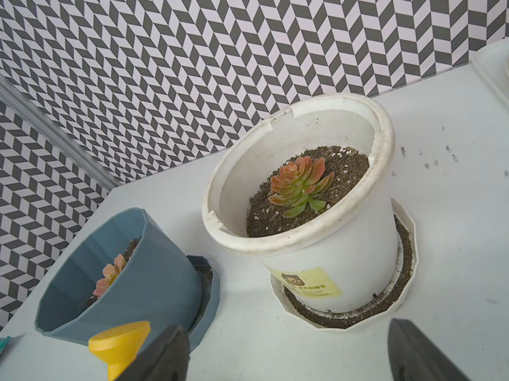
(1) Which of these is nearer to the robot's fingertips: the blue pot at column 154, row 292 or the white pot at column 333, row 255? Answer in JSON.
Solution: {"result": "white pot"}
